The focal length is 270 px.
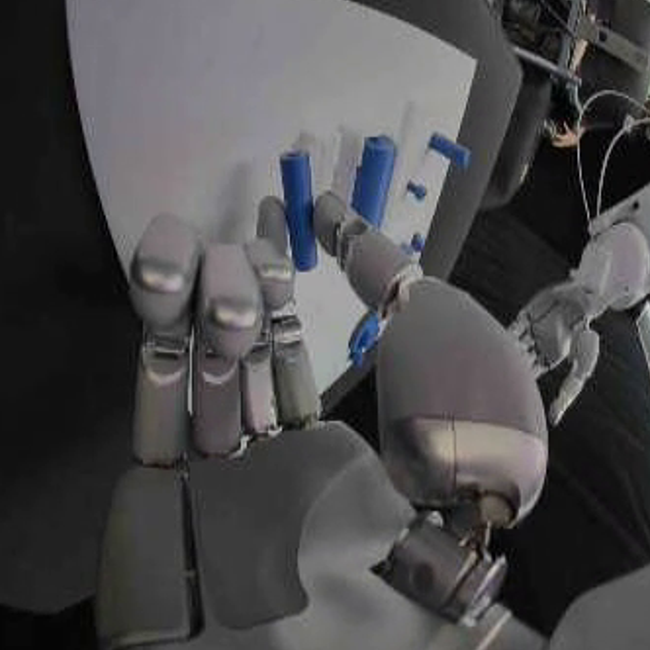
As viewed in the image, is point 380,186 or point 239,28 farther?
point 380,186

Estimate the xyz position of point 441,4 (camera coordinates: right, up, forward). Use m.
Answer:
(0.103, 0.213, 0.139)

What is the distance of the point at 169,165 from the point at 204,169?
0.060 feet

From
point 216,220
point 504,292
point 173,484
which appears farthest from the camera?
point 504,292

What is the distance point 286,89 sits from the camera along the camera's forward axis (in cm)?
11.1

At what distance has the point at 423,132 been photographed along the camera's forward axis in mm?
218

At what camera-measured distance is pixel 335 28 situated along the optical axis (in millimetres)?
104

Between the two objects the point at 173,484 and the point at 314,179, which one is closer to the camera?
the point at 173,484

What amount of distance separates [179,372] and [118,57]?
9.6 cm

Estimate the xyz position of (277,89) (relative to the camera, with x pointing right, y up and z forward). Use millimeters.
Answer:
(-24, 94, 107)

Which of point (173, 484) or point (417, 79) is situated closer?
point (173, 484)

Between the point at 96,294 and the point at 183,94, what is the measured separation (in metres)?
0.089

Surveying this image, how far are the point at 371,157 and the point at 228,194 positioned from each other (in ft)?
0.302

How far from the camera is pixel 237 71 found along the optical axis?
90mm

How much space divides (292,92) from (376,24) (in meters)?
0.073

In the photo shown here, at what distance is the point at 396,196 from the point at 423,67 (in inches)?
4.12

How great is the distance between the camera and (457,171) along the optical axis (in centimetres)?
36.1

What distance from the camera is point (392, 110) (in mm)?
172

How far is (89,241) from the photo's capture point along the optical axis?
0.289ft

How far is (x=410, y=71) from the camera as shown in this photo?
0.160m

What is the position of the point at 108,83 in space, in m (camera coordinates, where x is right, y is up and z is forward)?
(-0.081, 0.067, 0.058)

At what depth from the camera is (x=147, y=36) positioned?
2.27 inches

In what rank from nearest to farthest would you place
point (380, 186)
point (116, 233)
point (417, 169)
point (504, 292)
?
point (116, 233) → point (380, 186) → point (417, 169) → point (504, 292)
